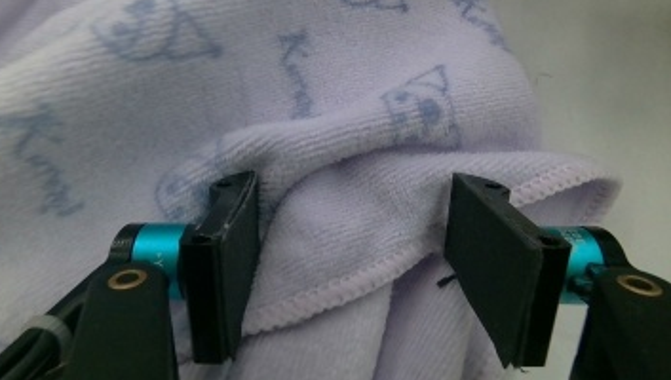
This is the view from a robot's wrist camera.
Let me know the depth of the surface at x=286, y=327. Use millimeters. 86 mm
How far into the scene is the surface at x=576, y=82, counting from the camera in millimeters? 161 mm
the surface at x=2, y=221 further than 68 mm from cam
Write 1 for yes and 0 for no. 1
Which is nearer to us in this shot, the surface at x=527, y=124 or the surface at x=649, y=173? The surface at x=527, y=124
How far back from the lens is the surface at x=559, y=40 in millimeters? 172 mm
